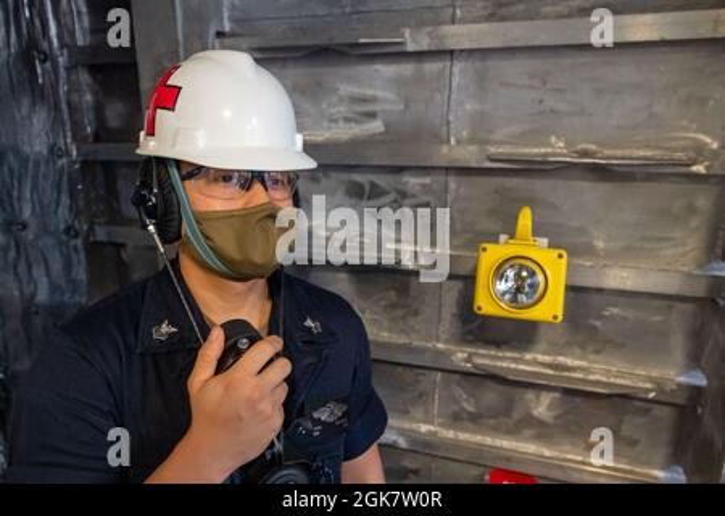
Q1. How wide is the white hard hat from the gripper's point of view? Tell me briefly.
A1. Width-wise, the white hard hat comes in at 23.9 centimeters.

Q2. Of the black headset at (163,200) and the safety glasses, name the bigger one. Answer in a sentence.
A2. For the black headset at (163,200) versus the safety glasses, the larger object is the black headset.

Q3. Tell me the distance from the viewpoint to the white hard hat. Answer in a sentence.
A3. The range from the camera to the white hard hat is 93.0 centimeters.

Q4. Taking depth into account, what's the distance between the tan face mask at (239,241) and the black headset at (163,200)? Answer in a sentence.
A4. Going straight from the tan face mask at (239,241) to the black headset at (163,200) covers 12.8 centimeters.

